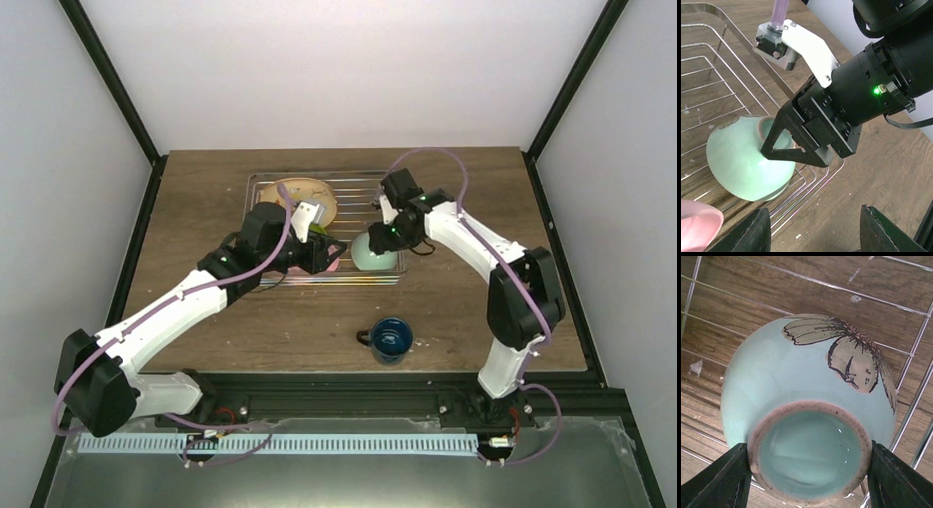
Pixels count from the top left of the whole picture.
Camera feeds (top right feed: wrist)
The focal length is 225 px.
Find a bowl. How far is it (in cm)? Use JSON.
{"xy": [740, 165], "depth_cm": 24.6}
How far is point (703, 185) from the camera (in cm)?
30.3
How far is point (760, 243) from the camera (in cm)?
7.8
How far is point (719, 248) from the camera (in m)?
0.060
